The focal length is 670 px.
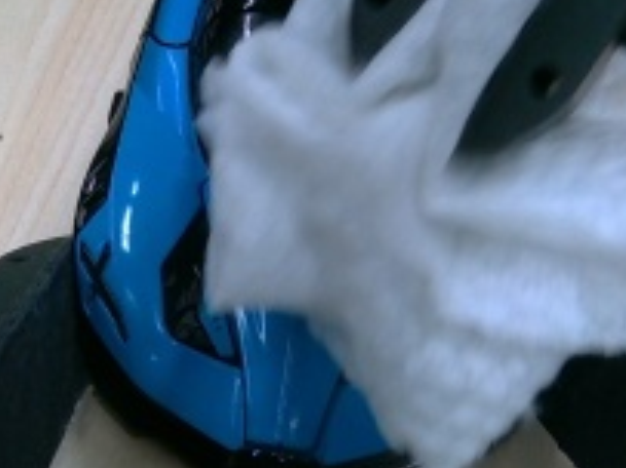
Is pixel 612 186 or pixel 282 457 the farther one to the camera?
pixel 282 457

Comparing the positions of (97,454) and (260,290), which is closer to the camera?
(260,290)

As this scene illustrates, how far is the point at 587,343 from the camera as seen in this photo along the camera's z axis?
0.070 metres

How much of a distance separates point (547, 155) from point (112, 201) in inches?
2.09

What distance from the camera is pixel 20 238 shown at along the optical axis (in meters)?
0.117

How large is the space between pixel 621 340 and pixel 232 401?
50mm

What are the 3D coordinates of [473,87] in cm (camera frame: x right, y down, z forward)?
(1.6, -1.5, 7.1)

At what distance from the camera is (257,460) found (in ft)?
0.303

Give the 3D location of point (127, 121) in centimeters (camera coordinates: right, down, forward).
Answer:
(-2.6, -1.6, 9.2)

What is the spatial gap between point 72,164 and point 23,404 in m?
0.065

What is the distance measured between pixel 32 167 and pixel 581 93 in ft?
0.316

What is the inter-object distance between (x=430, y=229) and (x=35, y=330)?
0.045 meters

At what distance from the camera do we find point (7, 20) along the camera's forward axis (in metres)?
0.140

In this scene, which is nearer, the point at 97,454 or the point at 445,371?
the point at 445,371

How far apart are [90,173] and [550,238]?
0.060m

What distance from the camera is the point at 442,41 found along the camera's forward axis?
2.82 inches

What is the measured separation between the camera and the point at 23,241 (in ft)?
0.382

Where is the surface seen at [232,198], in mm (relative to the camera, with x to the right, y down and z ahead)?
(-9, -4, 72)

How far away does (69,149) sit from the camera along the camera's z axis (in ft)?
0.412

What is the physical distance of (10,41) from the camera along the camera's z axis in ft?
0.451

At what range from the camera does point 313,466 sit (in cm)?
9.3
